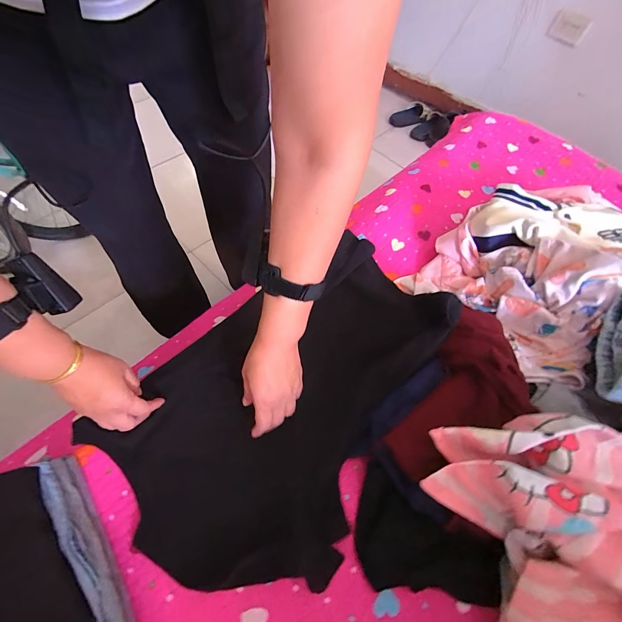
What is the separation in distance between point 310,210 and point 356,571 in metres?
0.466

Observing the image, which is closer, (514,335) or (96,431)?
(96,431)

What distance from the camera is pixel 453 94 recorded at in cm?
174.6

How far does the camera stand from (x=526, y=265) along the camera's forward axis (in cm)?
54.2

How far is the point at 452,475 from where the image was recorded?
366 mm

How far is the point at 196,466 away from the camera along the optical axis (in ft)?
1.439

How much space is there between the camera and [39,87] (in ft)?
1.255

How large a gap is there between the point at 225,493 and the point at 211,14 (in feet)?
1.993

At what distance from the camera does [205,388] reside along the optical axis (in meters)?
0.487

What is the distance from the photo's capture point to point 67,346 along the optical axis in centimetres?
34.2

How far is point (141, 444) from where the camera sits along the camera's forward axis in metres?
0.439

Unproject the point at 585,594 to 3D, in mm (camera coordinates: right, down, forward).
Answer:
(310, 321, 344)

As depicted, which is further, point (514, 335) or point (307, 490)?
point (514, 335)

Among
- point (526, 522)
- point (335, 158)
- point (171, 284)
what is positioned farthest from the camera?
point (171, 284)

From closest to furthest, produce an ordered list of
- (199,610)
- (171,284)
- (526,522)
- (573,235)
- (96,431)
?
(526,522) → (199,610) → (96,431) → (573,235) → (171,284)

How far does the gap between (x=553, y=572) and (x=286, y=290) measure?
41.7 centimetres

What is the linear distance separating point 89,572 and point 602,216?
3.185ft

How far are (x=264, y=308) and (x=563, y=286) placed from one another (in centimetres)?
48.1

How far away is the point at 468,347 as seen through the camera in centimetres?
49.2

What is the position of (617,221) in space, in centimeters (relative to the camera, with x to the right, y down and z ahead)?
(56.7, -16.6, 56.3)

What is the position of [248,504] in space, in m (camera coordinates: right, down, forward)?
(-0.085, 0.266, 0.417)

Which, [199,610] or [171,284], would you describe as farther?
[171,284]

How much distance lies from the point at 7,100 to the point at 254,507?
614mm
